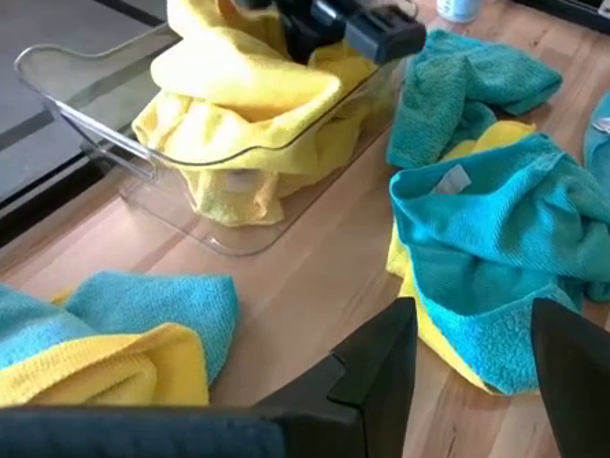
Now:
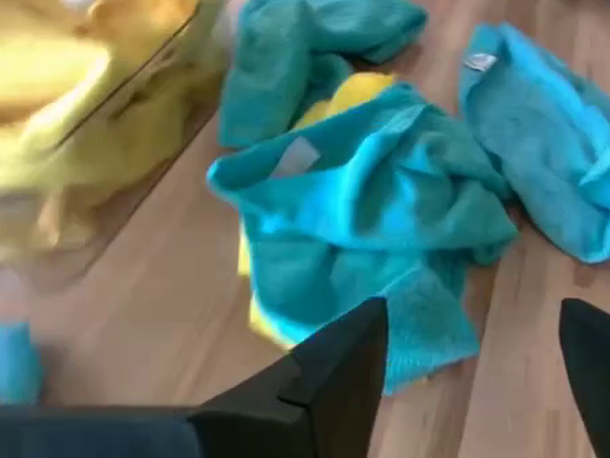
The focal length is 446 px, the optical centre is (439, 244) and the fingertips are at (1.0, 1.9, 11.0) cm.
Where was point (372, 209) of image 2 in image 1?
[514, 232]
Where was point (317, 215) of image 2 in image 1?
[464, 230]
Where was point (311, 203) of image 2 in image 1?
[460, 220]
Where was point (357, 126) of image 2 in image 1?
[501, 163]
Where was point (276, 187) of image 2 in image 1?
[434, 201]
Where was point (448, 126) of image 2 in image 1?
[582, 174]
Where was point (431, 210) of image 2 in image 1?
[564, 241]
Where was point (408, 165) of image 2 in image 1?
[549, 200]
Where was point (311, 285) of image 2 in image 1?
[457, 287]
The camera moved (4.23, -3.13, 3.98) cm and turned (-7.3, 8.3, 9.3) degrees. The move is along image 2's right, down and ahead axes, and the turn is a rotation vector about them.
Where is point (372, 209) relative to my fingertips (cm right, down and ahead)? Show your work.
Match in image 1: (514, 232)
Lens distortion: small
Without the rotation = (514, 232) rotated by (7.3, -8.3, -9.3) degrees = (442, 169)
Parallax in x = 442 − 372 = 70 px
Pixels from centre = 442 − 439 = 3 px
Depth = (focal length × move right − pixels from centre × move ahead) / parallax = (446 × 4.23 − 3 × 3.98) / 70 = (1886.58 − 11.94) / 70 = 1874.64 / 70 = 26.8 cm
Right of the camera = (x − centre x) × depth / focal length = (372 − 439) × 26.8 / 446 = -4.0 cm
Down from the camera = (y − centre y) × depth / focal length = (209 − 244) × 26.8 / 446 = -2.1 cm
Offset = (right, down, depth) − fingertips = (-4.0, -2.1, 26.8) − (1.0, 1.9, 11.0) = (-5.0, -4.0, 15.8) cm
Between the fingers? no
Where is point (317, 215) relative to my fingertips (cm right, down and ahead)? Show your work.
Match in image 1: (464, 230)
Lens distortion: small
Without the rotation = (464, 230) rotated by (7.3, -8.3, -9.3) degrees = (392, 174)
Parallax in x = 392 − 317 = 75 px
Pixels from centre = 392 − 439 = -47 px
Depth = (focal length × move right − pixels from centre × move ahead) / parallax = (446 × 4.23 − (-47) × 3.98) / 75 = (1886.58 − (-187.06)) / 75 = 2073.64 / 75 = 27.6 cm
Right of the camera = (x − centre x) × depth / focal length = (317 − 439) × 27.6 / 446 = -7.5 cm
Down from the camera = (y − centre y) × depth / focal length = (215 − 244) × 27.6 / 446 = -1.8 cm
Offset = (right, down, depth) − fingertips = (-7.5, -1.8, 27.6) − (1.0, 1.9, 11.0) = (-8.5, -3.7, 16.6) cm
Between the fingers? no
